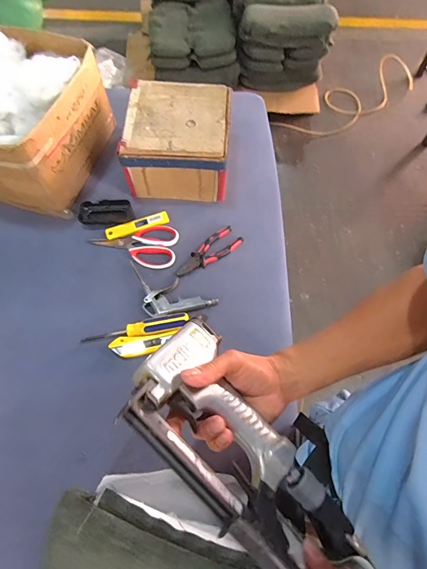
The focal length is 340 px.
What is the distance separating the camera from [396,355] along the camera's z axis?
350 mm

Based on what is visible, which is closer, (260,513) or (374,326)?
(260,513)

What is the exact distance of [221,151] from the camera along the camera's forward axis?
65.7cm

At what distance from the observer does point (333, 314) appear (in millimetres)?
1384

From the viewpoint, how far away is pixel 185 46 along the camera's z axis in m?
1.732

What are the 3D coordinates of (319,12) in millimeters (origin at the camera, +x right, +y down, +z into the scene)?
(512, -1310, 1622)

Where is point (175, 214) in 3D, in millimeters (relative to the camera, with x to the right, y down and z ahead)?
(-83, -152, 732)

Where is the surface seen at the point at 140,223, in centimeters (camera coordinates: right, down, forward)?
(-15.8, -13.1, 72.4)

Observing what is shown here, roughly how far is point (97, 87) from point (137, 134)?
160 mm

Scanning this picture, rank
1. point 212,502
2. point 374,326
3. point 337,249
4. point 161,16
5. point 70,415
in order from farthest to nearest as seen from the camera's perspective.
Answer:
1. point 161,16
2. point 337,249
3. point 70,415
4. point 374,326
5. point 212,502

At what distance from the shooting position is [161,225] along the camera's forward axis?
0.717 m

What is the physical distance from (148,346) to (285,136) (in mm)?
1670

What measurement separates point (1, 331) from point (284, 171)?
1.538 m

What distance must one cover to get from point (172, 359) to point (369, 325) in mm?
208

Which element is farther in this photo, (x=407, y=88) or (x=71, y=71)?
(x=407, y=88)

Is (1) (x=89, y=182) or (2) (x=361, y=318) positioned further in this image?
(1) (x=89, y=182)

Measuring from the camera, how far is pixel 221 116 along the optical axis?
69.7cm

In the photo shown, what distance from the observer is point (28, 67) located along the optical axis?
0.620m

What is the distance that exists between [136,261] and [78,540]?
451mm

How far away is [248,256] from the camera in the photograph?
696mm

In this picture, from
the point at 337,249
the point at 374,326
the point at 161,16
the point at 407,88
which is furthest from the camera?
the point at 407,88

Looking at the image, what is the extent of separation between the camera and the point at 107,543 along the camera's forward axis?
1.284ft

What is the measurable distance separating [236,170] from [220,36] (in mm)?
1437
